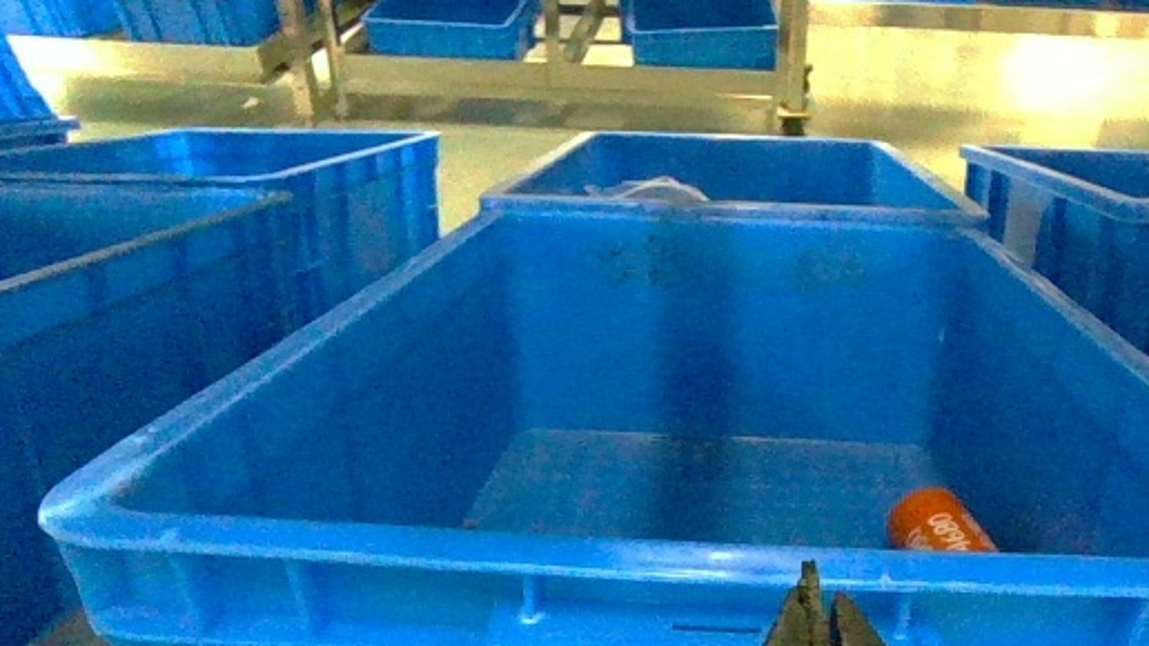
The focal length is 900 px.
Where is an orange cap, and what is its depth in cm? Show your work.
Pixel: (943, 520)
Opposite edges: (889, 519), (971, 519)
Size in the image = 971 - 889 = 82 px
Physical size ≈ 4.3 cm
Distance from the camera = focal length * physical size / size in the image = 900 * 4.3 / 82 = 47.2 cm
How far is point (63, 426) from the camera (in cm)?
41.1
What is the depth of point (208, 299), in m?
0.528
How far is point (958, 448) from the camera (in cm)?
55.2
